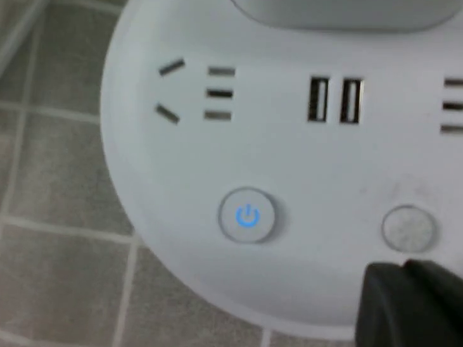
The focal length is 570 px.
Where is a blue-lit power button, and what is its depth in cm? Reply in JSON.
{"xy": [247, 216], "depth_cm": 15.6}
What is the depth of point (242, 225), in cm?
15.6
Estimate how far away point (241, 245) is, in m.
0.157
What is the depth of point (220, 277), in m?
0.158
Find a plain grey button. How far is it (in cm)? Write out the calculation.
Location: (410, 228)
Edges: (381, 229), (437, 229)
Apparent span = 437 - 381 = 56 px
Real span ~ 1.4 cm
Depth = focal length * real span / apparent span = 570 * 1.4 / 56 = 14.2 cm
